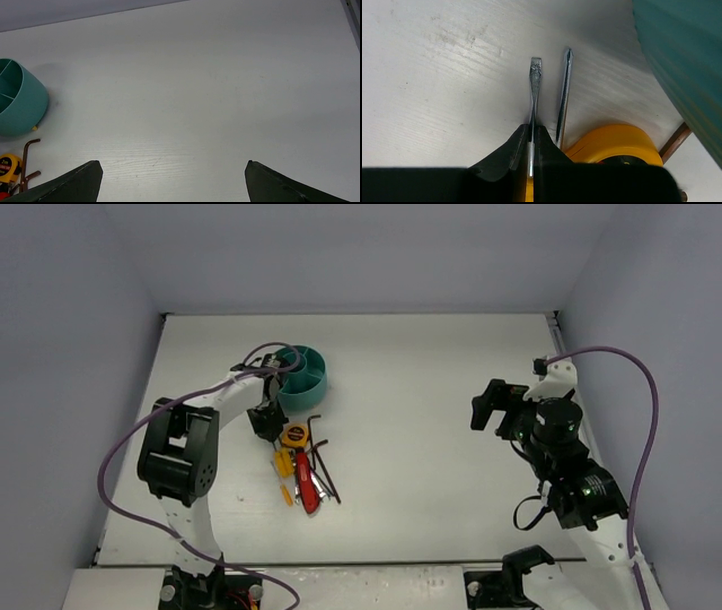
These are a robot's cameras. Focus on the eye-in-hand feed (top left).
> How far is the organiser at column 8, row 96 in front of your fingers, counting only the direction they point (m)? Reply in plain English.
Along the tool axis, the organiser at column 8, row 96 sits beyond the tool tip by 0.261 meters.
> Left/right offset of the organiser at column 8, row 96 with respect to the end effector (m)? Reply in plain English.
The left-right offset of the organiser at column 8, row 96 with respect to the end effector is 0.308 meters to the left.
